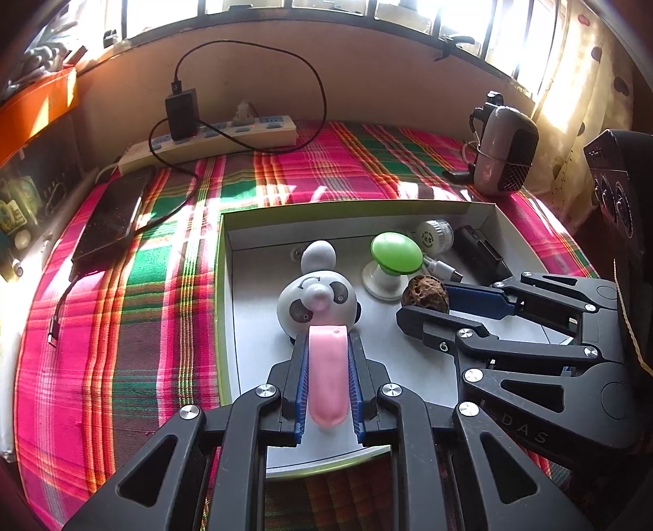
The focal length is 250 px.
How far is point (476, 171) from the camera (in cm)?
27.2
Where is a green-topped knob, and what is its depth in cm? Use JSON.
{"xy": [398, 255], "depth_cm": 14.3}
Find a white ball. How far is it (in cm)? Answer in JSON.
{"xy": [318, 257], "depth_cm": 14.7}
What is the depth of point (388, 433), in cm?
6.4
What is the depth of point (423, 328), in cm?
12.2
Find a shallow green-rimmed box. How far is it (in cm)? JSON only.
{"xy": [255, 266], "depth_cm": 16.6}
